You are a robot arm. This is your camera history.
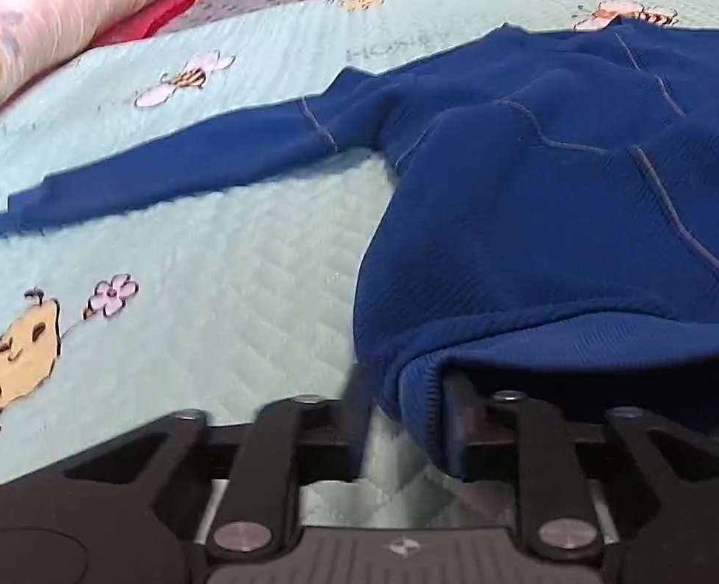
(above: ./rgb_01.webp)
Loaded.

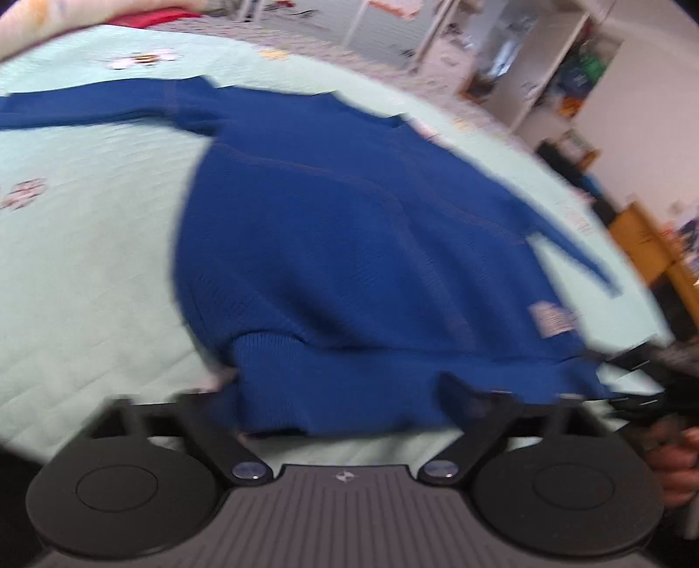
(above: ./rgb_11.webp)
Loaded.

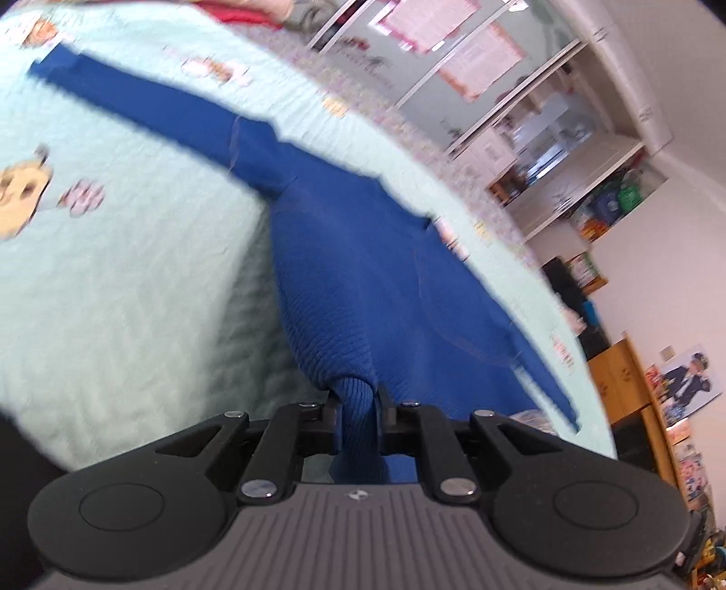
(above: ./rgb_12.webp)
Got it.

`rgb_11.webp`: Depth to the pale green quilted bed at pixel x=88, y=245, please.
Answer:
153 mm.
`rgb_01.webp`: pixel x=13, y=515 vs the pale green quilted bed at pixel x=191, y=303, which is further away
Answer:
The pale green quilted bed at pixel x=191, y=303.
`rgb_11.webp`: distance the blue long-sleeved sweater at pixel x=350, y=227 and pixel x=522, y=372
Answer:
178 mm.
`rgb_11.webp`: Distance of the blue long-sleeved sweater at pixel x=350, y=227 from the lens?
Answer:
248 mm.
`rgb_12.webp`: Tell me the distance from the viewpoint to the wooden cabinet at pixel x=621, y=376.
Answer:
1310 mm.
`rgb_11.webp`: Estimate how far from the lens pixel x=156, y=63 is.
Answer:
365 mm.
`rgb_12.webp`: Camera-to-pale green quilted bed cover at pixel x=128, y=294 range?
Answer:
180 mm.
